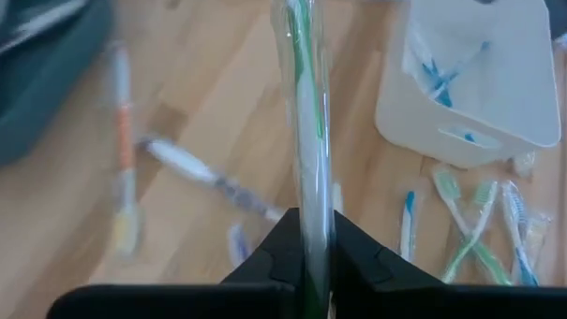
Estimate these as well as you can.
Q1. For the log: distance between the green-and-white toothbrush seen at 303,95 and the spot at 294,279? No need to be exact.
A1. 6 cm

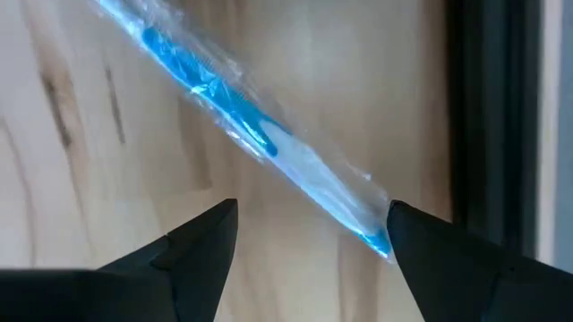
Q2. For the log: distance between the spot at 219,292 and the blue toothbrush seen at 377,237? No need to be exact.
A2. 7 cm

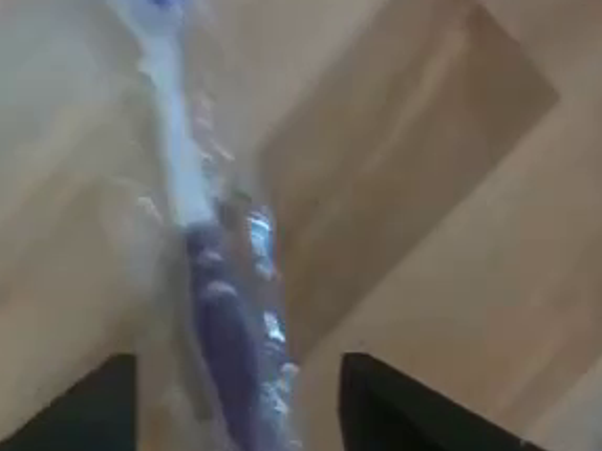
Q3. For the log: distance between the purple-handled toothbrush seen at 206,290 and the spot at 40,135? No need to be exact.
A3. 4 cm

